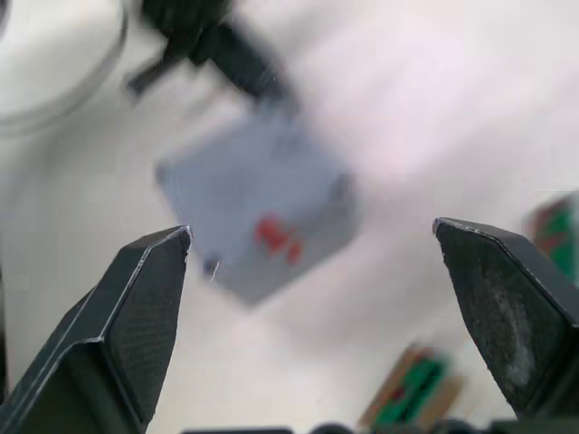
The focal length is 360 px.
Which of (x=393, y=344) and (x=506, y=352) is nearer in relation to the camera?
(x=506, y=352)

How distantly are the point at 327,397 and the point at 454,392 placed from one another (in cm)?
5.6

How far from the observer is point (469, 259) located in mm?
85

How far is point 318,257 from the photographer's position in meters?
0.183

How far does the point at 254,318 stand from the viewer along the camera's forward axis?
17.9 centimetres

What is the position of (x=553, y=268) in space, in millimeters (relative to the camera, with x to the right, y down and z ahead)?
(51, 11, 68)

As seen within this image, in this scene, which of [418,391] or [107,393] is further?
[418,391]

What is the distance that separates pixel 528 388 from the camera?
0.066m

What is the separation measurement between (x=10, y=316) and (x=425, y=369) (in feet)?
0.790

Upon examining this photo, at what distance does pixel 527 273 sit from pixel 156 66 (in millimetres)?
225

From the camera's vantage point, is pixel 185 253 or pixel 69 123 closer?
pixel 185 253

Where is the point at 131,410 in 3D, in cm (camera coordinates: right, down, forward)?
(-2.9, 3.6, 6.5)

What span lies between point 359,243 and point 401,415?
81 mm

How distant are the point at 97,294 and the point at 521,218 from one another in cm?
19.7

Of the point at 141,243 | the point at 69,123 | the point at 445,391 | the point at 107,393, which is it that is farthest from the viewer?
the point at 69,123

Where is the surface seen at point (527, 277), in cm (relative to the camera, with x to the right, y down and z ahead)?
(4.5, 1.2, 6.6)

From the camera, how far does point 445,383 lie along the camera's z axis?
0.504 ft

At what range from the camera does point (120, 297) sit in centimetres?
6.3

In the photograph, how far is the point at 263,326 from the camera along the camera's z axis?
177 mm

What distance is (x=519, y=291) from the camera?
6.7 cm

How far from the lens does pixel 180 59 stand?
20.9cm

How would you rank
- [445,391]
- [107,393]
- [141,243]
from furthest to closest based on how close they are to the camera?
1. [445,391]
2. [141,243]
3. [107,393]
